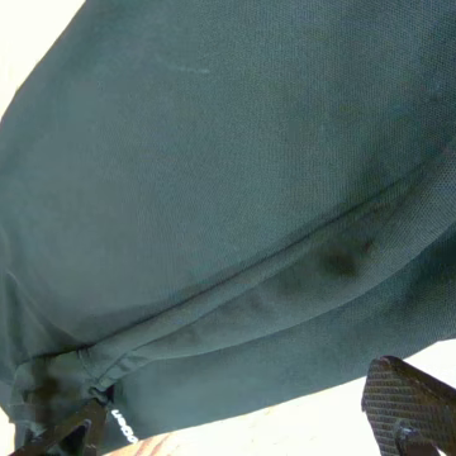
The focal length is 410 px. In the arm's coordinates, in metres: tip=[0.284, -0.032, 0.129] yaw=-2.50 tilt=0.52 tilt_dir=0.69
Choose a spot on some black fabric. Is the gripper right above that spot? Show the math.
Black fabric: at (262, 203)
Going straight down, the gripper lands at: (314, 191)
Error right in the picture ≈ -0.026 m
Error up in the picture ≈ -0.012 m
Picture right, in the arm's axes = (cos(yaw), sin(yaw)) = (cos(-2.50), sin(-2.50)) = (-0.801, -0.598)
Picture up, in the arm's axes = (-sin(yaw), cos(yaw)) = (0.598, -0.801)
Move = error right × picture right + error up × picture up = -0.026 × (-0.801, -0.598) + (-0.012) × (0.598, -0.801) = (0.014, 0.025) m
Target = tip + move = (0.284, -0.032) + (0.014, 0.025) = (0.298, -0.007) m
Distance to move = √(0.014² + 0.025²) = 0.029 m
Lined up (within 0.02 m)? 0.029 ≥ 0.02, so no
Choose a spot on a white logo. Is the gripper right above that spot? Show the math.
White logo: at (117, 413)
Going straight down, the gripper lands at: (314, 191)
Error right in the picture ≈ -0.127 m
Error up in the picture ≈ -0.221 m
Picture right, in the arm's axes = (cos(yaw), sin(yaw)) = (cos(-2.50), sin(-2.50)) = (-0.801, -0.598)
Picture up, in the arm's axes = (-sin(yaw), cos(yaw)) = (0.598, -0.801)
Move = error right × picture right + error up × picture up = -0.127 × (-0.801, -0.598) + (-0.221) × (0.598, -0.801) = (-0.030, 0.253) m
Target = tip + move = (0.284, -0.032) + (-0.030, 0.253) = (0.254, 0.221) m
Distance to move = √((-0.030)² + 0.253²) = 0.255 m
Lined up (within 0.02 m)? 0.255 ≥ 0.02, so no
